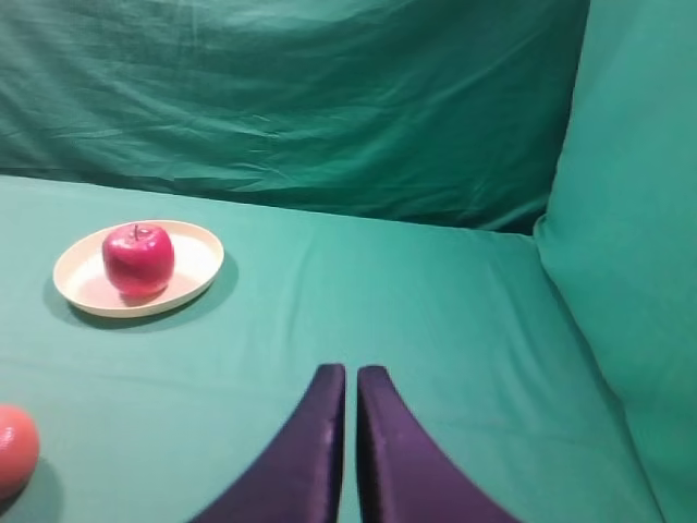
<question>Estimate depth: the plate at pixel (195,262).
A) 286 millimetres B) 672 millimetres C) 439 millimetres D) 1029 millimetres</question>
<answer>B</answer>
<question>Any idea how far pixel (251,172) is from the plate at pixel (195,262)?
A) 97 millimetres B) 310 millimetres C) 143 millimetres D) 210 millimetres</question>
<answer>D</answer>
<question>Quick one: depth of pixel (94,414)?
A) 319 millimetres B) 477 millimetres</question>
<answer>B</answer>
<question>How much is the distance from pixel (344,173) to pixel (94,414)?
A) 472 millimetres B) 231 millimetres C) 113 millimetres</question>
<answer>A</answer>
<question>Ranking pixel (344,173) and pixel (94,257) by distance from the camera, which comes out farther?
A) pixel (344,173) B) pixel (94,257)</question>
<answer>A</answer>
